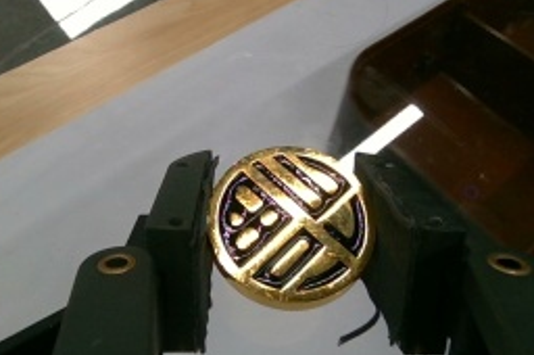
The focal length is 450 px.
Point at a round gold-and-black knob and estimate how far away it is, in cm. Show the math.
Location: (288, 226)
Opposite edges: (290, 149), (290, 301)
Apparent span = 301 - 149 = 152 px
Physical span ≈ 3.2 cm
Depth = focal length · physical span / apparent span = 450 · 3.2 / 152 = 9.5 cm
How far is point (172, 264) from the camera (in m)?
0.076
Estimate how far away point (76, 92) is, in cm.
31.9
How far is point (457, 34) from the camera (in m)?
0.297
